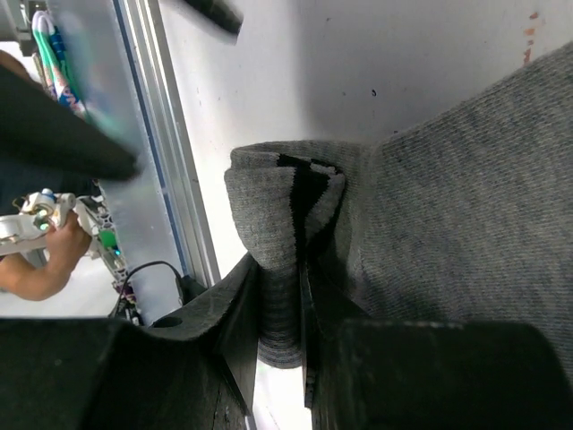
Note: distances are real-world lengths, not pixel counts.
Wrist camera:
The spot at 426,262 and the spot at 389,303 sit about 2 cm from each other.
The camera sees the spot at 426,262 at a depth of 10 cm.
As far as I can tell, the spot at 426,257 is 10 cm from the camera.
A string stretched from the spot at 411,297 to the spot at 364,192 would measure 4 cm.
